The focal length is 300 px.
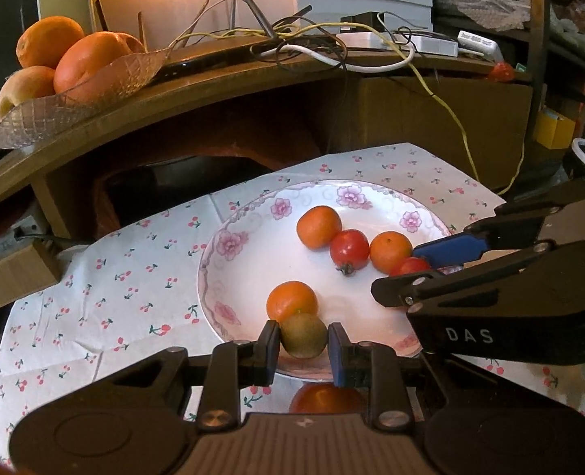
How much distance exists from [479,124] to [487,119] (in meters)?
0.025

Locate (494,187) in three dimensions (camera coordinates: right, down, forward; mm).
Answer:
(408, -110, 513)

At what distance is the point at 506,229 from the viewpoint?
13.7cm

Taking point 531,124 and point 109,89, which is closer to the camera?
point 109,89

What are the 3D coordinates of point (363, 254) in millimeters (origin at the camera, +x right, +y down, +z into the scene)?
(50, 12, 211)

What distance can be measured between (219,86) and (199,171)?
141mm

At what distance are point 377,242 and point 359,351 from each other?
0.118 metres

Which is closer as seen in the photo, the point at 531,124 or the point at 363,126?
the point at 363,126

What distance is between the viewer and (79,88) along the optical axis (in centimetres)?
19.3

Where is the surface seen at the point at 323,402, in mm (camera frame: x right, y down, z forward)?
(14, 76, 124)

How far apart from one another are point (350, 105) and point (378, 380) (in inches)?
15.36

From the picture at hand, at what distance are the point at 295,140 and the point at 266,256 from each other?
268 mm

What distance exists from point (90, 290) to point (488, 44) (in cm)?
80.8

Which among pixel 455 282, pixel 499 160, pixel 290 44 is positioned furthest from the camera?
pixel 499 160

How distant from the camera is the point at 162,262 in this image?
0.263 metres

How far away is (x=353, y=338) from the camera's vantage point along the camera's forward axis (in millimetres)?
179

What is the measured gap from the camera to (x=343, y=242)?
21.2 centimetres

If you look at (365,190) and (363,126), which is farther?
(363,126)

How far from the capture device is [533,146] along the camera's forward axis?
2.341 feet

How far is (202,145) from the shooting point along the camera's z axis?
1.165 feet

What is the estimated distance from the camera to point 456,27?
56.7 centimetres

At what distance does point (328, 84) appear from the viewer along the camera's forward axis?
0.420 meters

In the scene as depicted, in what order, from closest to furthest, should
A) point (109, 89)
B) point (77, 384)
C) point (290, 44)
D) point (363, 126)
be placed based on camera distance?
point (77, 384) < point (109, 89) < point (290, 44) < point (363, 126)
